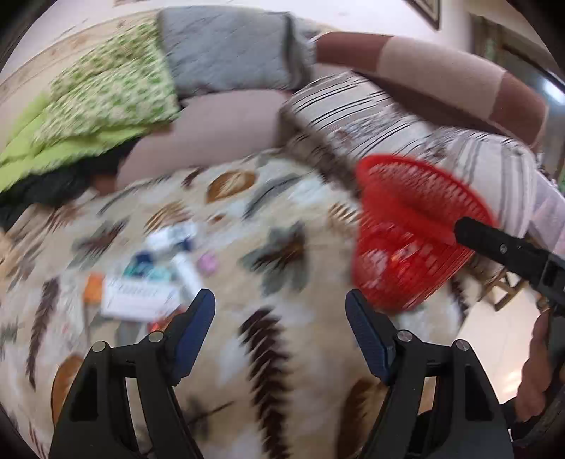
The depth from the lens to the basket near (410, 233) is 7 inches.
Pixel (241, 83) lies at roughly 24 inches from the camera.
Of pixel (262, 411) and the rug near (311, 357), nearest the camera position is pixel (262, 411).
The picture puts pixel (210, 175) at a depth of 21 inches.
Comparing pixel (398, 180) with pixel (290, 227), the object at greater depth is pixel (290, 227).
